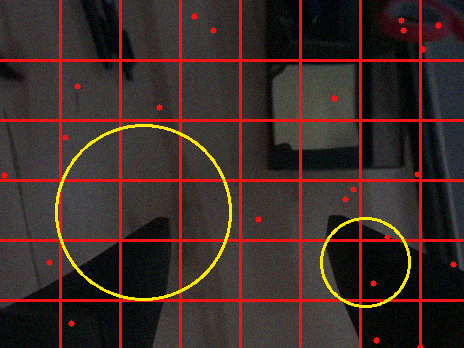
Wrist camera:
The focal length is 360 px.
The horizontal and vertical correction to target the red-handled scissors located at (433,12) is 12 cm right and 7 cm up.
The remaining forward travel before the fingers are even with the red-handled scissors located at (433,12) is 15 cm.
